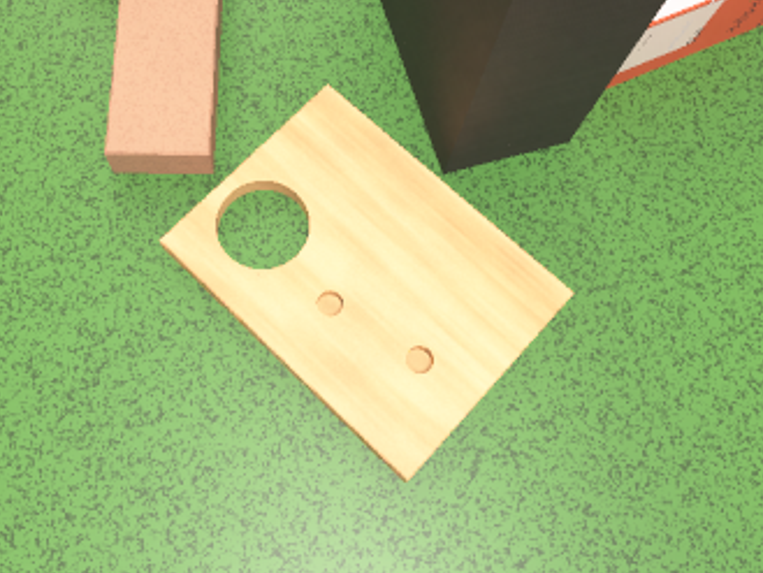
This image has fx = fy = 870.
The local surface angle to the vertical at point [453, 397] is 90°.
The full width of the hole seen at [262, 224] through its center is 0.03m.
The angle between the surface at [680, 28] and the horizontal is 90°.
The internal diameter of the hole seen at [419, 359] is 0.01m.
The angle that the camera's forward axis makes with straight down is 16°.
